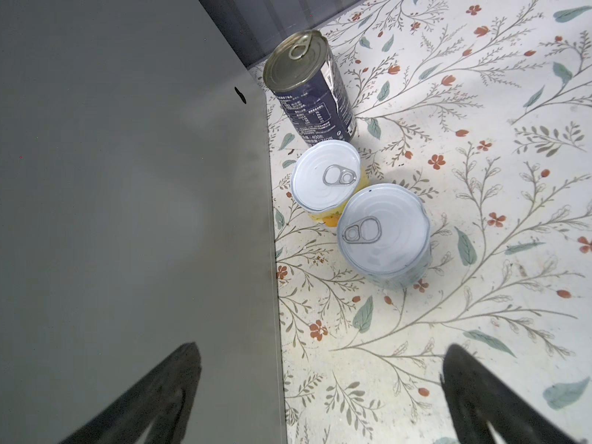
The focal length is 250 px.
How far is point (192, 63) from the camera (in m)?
0.26
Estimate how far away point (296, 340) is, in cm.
25.9
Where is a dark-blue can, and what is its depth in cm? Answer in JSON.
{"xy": [302, 76], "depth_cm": 24.2}
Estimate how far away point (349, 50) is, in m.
0.39
